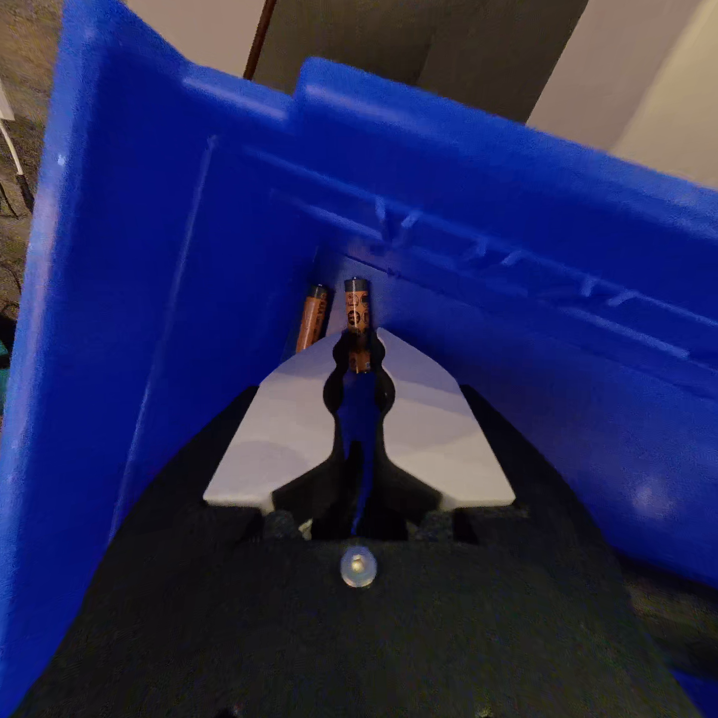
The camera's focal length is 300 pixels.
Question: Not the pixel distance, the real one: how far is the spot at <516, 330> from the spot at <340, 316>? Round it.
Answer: Approx. 8 centimeters.

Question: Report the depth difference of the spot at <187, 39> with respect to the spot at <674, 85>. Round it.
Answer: Approx. 2 centimeters.

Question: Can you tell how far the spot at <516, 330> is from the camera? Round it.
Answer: Approx. 14 centimeters.

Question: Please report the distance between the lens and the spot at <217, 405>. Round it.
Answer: Approx. 12 centimeters.

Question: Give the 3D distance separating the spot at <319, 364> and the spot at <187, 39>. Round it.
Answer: Approx. 16 centimeters.

